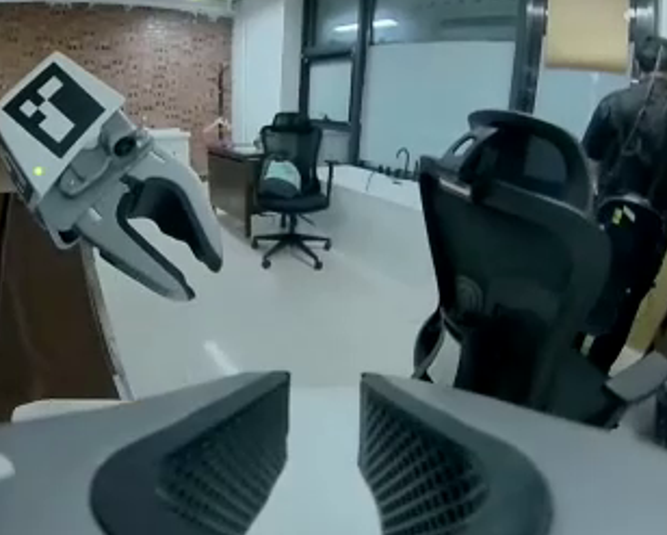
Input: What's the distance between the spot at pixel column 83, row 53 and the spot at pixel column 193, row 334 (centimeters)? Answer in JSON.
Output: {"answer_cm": 377.4}
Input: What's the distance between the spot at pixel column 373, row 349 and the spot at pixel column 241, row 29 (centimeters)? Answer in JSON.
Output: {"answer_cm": 438.7}
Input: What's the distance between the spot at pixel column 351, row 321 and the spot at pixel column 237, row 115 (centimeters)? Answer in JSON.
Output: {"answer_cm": 363.8}
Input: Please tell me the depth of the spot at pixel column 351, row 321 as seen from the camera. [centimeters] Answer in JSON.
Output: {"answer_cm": 189.2}
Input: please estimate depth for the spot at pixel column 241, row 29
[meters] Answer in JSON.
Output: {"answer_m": 3.635}
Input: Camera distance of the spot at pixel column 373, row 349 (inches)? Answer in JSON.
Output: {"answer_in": 66.4}
